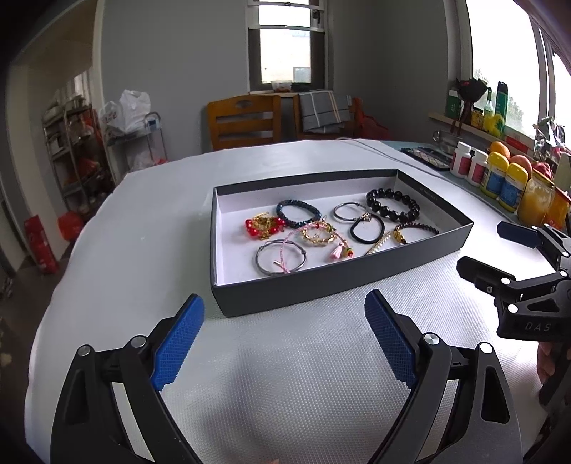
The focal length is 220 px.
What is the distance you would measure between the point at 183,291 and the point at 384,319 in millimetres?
175

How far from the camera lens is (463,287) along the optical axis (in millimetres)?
175

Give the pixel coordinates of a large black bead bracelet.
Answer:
(393, 208)

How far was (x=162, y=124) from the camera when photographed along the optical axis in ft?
3.282

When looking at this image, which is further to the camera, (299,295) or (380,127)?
(380,127)

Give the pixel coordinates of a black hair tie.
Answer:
(368, 231)

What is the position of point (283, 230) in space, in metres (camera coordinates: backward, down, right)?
(-0.255, -0.007, -0.002)

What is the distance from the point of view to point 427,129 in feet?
2.962

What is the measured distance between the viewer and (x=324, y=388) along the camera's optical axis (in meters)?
0.119

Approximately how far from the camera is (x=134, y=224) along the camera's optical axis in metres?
0.284

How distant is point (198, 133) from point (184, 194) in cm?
99.8

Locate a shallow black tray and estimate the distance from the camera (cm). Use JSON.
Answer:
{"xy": [321, 286], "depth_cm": 16.9}

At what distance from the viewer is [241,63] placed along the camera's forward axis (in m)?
0.967

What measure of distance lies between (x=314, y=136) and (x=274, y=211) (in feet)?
3.391

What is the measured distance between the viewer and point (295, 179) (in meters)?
0.294

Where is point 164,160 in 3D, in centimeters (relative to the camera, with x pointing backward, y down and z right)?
(-107.3, -43.5, -69.8)

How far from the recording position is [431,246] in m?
0.187

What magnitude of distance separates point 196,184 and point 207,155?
7.54 inches

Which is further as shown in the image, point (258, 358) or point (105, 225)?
point (105, 225)

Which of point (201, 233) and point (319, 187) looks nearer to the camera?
point (201, 233)
